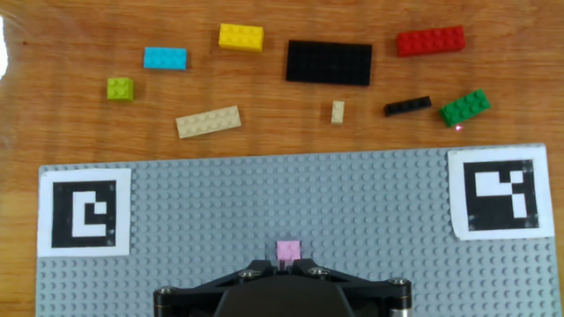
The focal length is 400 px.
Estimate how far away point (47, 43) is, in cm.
32.6
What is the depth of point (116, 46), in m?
0.322
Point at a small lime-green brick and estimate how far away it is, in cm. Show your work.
Position in the image: (120, 84)
Endpoints: (107, 89), (133, 89)
Size in pixels = 133 - 107 = 26 px
Physical size ≈ 1.9 cm
Depth = focal length × physical size / size in pixels = 400 × 1.9 / 26 = 29.2 cm
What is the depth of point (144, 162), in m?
0.310
